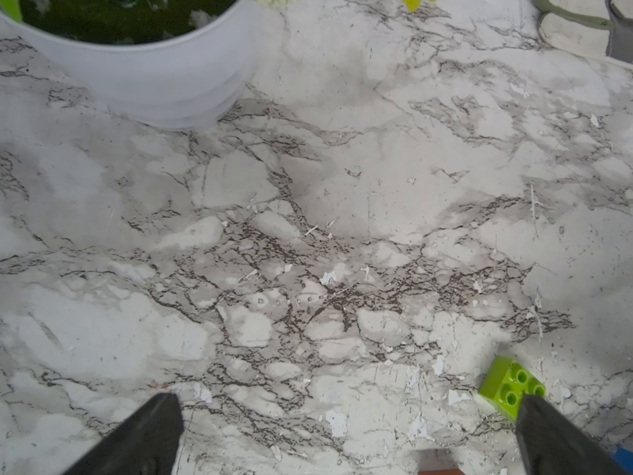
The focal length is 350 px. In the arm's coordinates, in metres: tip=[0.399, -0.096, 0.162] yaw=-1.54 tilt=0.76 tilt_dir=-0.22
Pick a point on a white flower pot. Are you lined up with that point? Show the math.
White flower pot: at (172, 83)
Where the gripper would land if lowered straight down: (293, 351)
Offset right in the picture ~ -0.070 m
Offset up in the picture ~ 0.122 m
Picture right, in the arm's axes = (cos(yaw), sin(yaw)) = (cos(-1.54), sin(-1.54)) = (0.031, -1.000)
Picture up, in the arm's axes = (-sin(yaw), cos(yaw)) = (1.000, 0.031)
Move = offset right * picture right + offset up * picture up = -0.070 * (0.031, -1.000) + 0.122 * (1.000, 0.031) = (0.120, 0.074) m
New position = tip + move = (0.399, -0.096) + (0.120, 0.074) = (0.519, -0.022) m
Length of the move = sqrt(0.120**2 + 0.074**2) = 0.141 m
Lined up (within 0.02 m)? 0.141 >= 0.02, so no
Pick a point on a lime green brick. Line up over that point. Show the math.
Lime green brick: at (508, 381)
Where the gripper would land if lowered straight down: (293, 351)
Offset right in the picture ~ 0.148 m
Offset up in the picture ~ -0.020 m
Picture right, in the arm's axes = (cos(yaw), sin(yaw)) = (cos(-1.54), sin(-1.54)) = (0.031, -1.000)
Picture up, in the arm's axes = (-sin(yaw), cos(yaw)) = (1.000, 0.031)
Move = offset right * picture right + offset up * picture up = 0.148 * (0.031, -1.000) + (-0.020) * (1.000, 0.031) = (-0.015, -0.149) m
New position = tip + move = (0.399, -0.096) + (-0.015, -0.149) = (0.384, -0.245) m
Length of the move = sqrt((-0.015)**2 + (-0.149)**2) = 0.150 m
Already lined up (within 0.02 m)? 0.150 >= 0.02, so no
